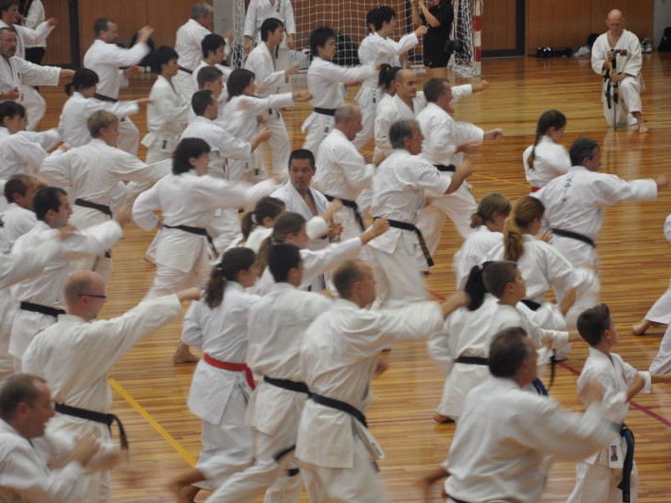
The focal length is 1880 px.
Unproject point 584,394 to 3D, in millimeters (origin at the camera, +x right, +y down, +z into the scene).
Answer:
(1249, 719, 9448)

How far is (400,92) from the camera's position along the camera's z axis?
18688 millimetres

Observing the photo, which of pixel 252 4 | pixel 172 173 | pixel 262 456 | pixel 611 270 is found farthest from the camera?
pixel 252 4

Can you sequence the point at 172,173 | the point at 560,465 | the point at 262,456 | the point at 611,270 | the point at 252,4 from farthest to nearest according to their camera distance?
1. the point at 252,4
2. the point at 611,270
3. the point at 172,173
4. the point at 560,465
5. the point at 262,456

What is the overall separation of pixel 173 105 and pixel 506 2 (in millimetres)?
25380

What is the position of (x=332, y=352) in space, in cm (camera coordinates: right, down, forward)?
(-2, 50, 926)

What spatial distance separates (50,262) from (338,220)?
433 centimetres

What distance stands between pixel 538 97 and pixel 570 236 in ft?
69.6

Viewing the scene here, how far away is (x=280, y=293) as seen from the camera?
32.8ft

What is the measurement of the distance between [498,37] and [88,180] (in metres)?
30.9

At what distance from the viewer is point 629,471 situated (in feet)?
34.2

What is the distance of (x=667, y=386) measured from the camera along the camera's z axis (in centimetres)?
1440

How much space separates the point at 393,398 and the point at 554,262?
1.86m

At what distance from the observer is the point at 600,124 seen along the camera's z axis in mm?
31330

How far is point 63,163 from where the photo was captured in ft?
53.8

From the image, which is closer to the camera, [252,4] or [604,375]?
[604,375]

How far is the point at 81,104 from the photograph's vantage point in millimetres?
20424

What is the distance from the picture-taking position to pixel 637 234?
69.0 feet

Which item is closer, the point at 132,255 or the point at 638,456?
the point at 638,456

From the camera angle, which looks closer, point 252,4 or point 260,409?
point 260,409

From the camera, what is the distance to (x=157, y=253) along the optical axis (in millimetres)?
15140

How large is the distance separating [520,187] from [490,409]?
16.5 m

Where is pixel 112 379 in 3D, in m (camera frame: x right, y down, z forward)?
(-1.78, 1.02, 14.98)
